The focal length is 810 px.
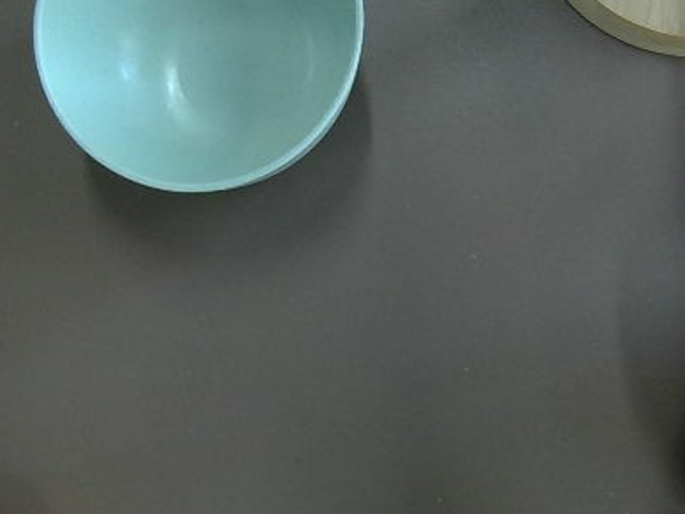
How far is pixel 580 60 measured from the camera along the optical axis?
367 millimetres

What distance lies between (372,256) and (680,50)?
0.166 m

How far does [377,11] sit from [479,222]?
4.32 inches

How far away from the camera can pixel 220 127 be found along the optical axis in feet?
1.268

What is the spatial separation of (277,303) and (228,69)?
0.365 feet

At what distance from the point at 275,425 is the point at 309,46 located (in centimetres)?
17.4

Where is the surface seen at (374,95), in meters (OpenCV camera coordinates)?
(0.015, -0.075, 0.381)

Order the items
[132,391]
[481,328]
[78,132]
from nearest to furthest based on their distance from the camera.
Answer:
[78,132]
[481,328]
[132,391]

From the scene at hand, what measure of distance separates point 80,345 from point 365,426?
0.141 m

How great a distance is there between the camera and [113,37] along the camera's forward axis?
37.3 cm

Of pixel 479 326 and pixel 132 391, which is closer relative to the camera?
pixel 479 326

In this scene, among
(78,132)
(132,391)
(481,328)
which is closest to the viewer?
(78,132)

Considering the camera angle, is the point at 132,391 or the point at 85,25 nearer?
the point at 85,25

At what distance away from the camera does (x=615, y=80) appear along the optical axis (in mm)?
364

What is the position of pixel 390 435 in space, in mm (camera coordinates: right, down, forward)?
(22, 81, 367)

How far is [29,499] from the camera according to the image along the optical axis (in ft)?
1.287

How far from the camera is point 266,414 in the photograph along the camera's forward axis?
0.377 meters

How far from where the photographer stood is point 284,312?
379 mm

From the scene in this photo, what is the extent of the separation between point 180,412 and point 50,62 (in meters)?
0.162

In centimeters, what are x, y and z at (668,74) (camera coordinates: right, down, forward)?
(14.6, -8.2, 36.0)

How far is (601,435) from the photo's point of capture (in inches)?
13.83

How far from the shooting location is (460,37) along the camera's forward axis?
0.377 meters

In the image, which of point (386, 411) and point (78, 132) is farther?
point (386, 411)
